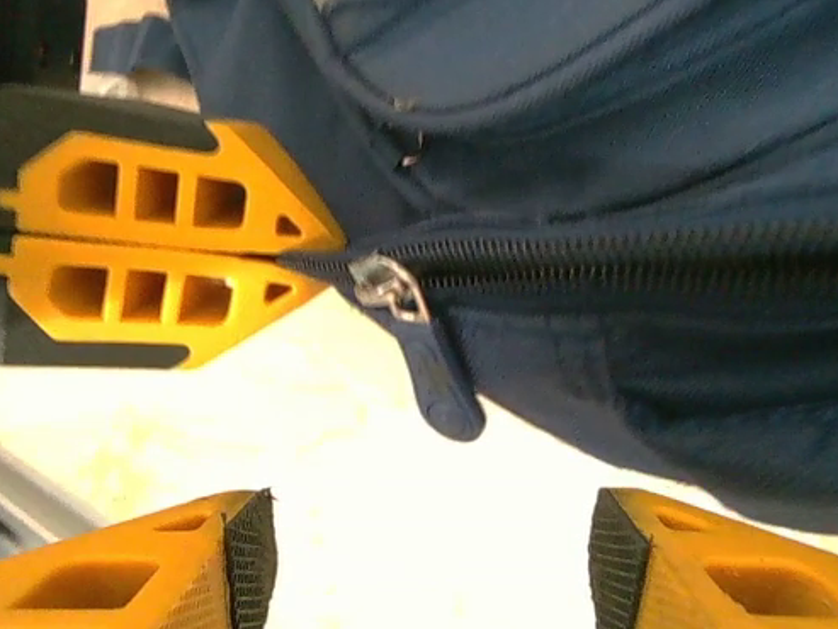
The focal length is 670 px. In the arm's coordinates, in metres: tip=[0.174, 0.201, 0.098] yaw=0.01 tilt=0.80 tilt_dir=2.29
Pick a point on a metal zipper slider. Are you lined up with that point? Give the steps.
Metal zipper slider: pixel (381, 281)
Where the gripper would land if lowered straight down: (632, 447)
Offset right in the image ≈ -0.028 m
Offset up in the image ≈ 0.036 m
Image right, in the arm's axes = (cos(yaw), sin(yaw)) = (cos(0.01), sin(0.01)) = (1.000, 0.010)
Image up, in the arm's axes = (-sin(yaw), cos(yaw)) = (-0.010, 1.000)
Move = offset right × image right + offset up × image up = -0.028 × (1.000, 0.010) + 0.036 × (-0.010, 1.000) = (-0.028, 0.036) m
Target = tip + move = (0.174, 0.201) + (-0.028, 0.036) = (0.146, 0.237) m
Length of the move = √((-0.028)² + 0.036²) = 0.046 m
Lined up (within 0.02 m)? 0.046 ≥ 0.02, so no
